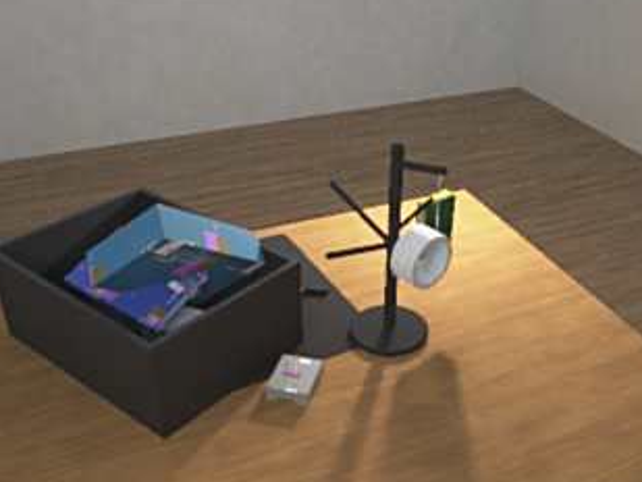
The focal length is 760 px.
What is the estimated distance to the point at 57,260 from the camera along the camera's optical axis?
1.394m

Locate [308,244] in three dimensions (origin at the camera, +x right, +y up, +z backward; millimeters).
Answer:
(-23, -9, -1637)

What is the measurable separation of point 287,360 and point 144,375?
24.8 cm

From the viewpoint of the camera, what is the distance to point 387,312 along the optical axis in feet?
4.368

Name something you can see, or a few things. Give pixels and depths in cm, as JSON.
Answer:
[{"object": "box", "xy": [296, 379], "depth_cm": 122.5}]

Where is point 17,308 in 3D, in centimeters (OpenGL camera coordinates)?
(-48.6, -11.3, -131.4)

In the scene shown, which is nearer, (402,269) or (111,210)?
(402,269)

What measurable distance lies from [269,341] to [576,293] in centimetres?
62.7

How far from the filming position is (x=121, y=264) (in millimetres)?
1173

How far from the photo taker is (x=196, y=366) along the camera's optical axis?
3.789ft

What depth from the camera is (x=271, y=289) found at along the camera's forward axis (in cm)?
122.8

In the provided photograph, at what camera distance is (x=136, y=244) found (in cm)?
116.2

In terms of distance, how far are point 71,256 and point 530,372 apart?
2.728ft

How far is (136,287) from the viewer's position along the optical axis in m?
1.246

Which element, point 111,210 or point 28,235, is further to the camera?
point 111,210

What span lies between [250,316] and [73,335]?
0.264 m

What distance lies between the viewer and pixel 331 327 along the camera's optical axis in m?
1.384

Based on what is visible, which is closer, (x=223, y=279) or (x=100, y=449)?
(x=100, y=449)
